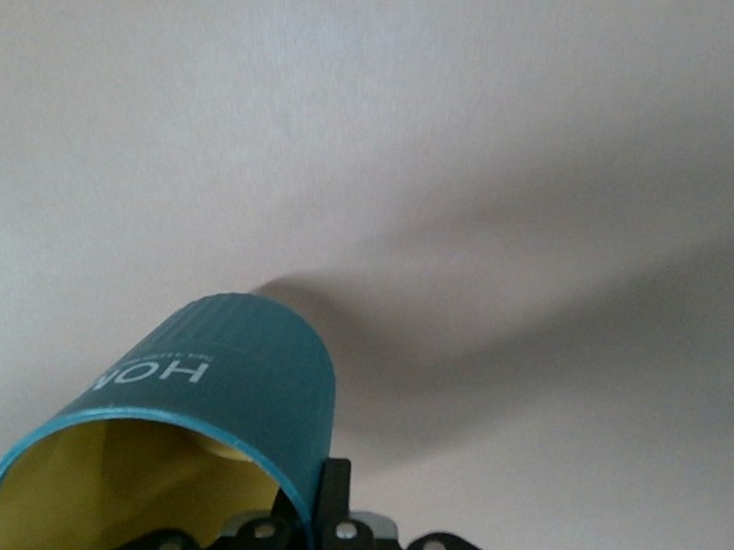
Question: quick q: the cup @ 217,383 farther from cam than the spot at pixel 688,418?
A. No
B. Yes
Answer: A. No

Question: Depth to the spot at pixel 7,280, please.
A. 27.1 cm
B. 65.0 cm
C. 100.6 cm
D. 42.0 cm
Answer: A. 27.1 cm

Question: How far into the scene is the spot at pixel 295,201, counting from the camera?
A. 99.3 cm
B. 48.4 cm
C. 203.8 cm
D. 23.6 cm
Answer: D. 23.6 cm

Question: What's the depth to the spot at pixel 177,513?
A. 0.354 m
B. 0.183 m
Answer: B. 0.183 m

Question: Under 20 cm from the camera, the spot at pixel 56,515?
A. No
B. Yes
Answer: B. Yes

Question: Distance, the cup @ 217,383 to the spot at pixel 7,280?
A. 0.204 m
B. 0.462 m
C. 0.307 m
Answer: A. 0.204 m

